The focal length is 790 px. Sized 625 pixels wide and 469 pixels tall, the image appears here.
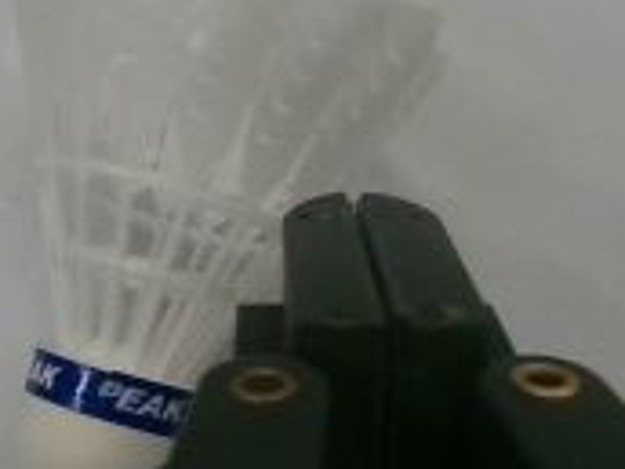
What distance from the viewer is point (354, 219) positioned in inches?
4.30

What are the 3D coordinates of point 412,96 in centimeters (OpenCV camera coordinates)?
(1.9, -2.6, 15.0)

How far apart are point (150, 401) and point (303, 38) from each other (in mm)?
61

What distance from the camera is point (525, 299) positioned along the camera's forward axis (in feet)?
0.442

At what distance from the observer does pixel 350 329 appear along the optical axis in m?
0.081

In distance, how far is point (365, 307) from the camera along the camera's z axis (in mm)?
84

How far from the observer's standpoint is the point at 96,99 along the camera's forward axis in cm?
11.8

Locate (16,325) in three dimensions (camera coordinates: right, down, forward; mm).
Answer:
(-51, 16, 134)

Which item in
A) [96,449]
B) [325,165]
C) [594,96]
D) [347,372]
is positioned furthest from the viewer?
[594,96]

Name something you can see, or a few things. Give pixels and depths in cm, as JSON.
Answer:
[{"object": "shuttlecock", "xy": [165, 281], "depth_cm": 11.1}]

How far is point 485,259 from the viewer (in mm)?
138

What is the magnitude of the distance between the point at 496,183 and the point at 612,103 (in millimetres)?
29

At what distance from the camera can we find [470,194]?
0.472 ft

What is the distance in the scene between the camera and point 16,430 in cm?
12.2

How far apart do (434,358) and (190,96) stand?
0.194ft

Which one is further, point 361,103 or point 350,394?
point 361,103

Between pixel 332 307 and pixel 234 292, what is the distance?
35 millimetres

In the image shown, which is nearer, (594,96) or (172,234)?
(172,234)
